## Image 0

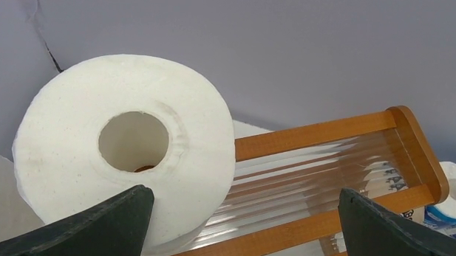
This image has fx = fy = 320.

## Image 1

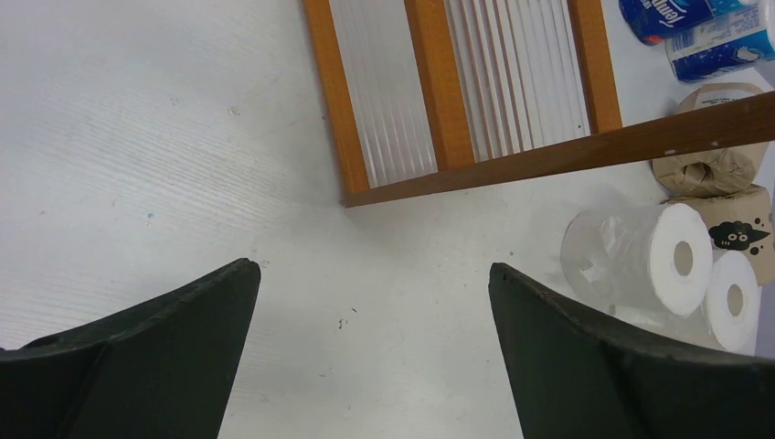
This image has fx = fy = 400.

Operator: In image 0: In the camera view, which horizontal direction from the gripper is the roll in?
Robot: Left.
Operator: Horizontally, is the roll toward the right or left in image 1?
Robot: Right.
